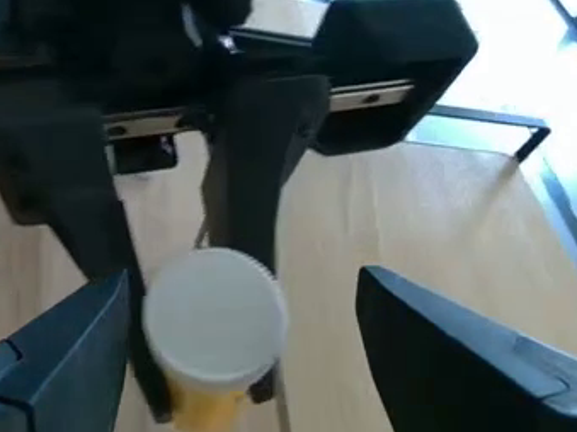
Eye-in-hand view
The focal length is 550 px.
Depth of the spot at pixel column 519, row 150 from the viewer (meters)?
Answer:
About 0.407 m.
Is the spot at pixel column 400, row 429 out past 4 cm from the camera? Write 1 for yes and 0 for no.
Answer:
1
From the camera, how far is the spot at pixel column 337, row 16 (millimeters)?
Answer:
About 174 mm.
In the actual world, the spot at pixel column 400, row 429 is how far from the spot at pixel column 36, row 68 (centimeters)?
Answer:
About 12.0 cm.
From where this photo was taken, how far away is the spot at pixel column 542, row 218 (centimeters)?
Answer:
About 37.5 cm.
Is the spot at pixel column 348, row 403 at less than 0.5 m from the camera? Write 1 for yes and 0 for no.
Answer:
1
